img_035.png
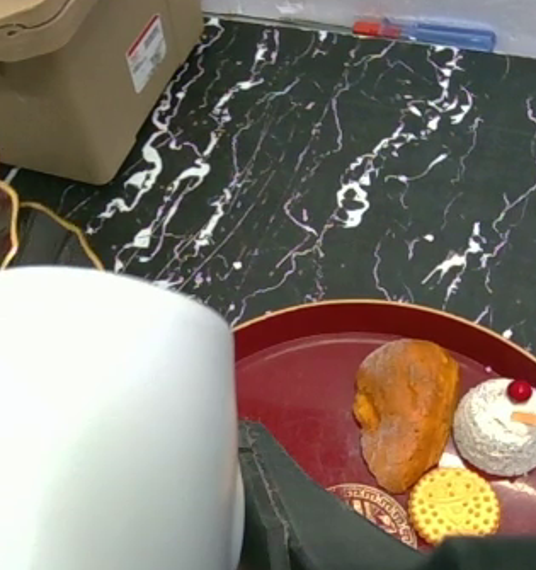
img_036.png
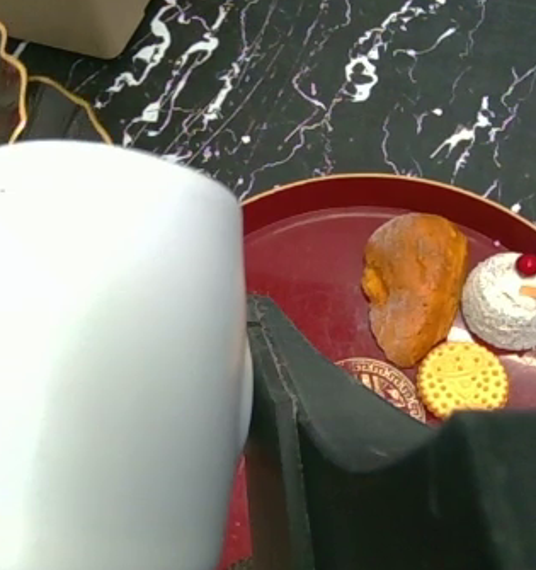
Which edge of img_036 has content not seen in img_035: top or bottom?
Bottom

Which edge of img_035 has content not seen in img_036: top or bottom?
Top

